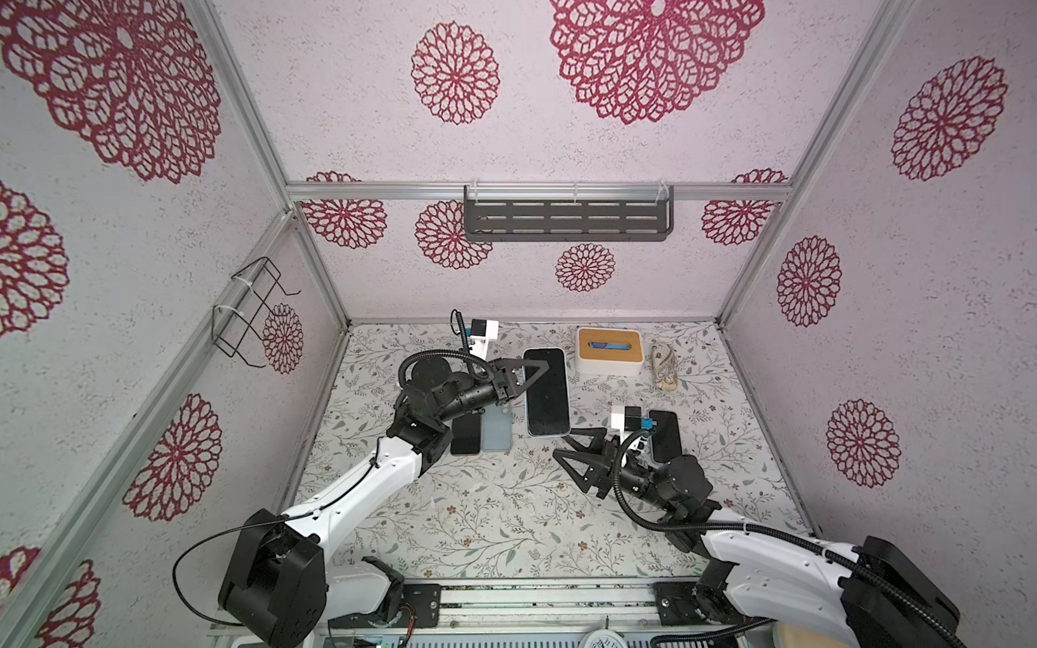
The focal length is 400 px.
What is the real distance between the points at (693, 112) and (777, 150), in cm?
23.5
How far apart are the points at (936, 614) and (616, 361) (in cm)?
71.2
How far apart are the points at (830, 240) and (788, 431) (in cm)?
46.2
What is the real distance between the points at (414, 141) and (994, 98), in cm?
95.0
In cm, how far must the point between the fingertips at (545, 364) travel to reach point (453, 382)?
17.3
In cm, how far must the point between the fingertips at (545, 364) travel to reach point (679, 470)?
26.1
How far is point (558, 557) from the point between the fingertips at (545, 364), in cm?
41.9
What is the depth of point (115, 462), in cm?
54.2
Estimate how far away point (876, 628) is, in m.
0.420
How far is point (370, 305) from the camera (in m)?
1.240
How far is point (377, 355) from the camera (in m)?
1.152
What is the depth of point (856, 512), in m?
0.811
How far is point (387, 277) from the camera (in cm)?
115.0
